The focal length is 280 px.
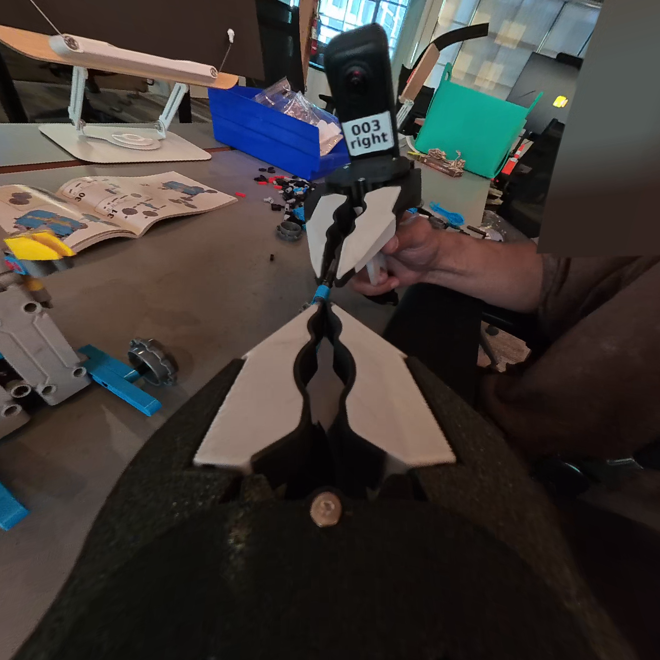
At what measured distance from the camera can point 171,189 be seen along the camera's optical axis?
0.41 m

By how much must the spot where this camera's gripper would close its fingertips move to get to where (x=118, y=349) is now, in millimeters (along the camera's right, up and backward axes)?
(-164, -30, -62)

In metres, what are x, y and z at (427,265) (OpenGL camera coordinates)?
(0.102, 0.068, -0.290)

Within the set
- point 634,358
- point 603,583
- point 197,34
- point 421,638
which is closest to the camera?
point 421,638

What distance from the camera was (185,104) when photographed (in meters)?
2.02

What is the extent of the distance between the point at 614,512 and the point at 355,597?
25.1cm

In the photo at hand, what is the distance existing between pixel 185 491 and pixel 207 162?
63.2 cm

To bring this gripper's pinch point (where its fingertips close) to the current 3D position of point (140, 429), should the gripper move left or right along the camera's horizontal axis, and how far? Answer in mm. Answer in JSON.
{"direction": "left", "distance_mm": 123}

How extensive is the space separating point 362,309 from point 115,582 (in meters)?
0.30

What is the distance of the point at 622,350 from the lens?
0.723ft

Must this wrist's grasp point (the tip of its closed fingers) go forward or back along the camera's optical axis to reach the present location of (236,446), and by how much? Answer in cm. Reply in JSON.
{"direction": "back", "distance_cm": 8.6}

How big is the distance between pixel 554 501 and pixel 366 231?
9.83 inches

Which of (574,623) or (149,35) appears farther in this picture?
(149,35)

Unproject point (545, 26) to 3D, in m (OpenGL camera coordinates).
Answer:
(3.600, 5.074, -4.637)

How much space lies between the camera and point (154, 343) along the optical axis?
0.18 metres

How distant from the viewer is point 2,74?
4.178 feet

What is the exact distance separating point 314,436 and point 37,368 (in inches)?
6.57

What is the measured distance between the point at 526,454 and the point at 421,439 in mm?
262

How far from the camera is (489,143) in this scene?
1.19 m

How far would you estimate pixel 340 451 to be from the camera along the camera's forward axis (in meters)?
0.19

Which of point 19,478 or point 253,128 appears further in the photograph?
point 253,128

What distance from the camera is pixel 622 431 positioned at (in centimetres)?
20.4

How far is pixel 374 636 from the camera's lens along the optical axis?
0.04 meters

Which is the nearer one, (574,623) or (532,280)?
(574,623)

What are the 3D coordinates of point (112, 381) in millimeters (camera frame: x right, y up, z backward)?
(-135, -32, -173)

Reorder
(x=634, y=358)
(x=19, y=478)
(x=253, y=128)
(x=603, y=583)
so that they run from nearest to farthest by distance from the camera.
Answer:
(x=19, y=478) < (x=603, y=583) < (x=634, y=358) < (x=253, y=128)

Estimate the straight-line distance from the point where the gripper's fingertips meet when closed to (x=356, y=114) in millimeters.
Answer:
172
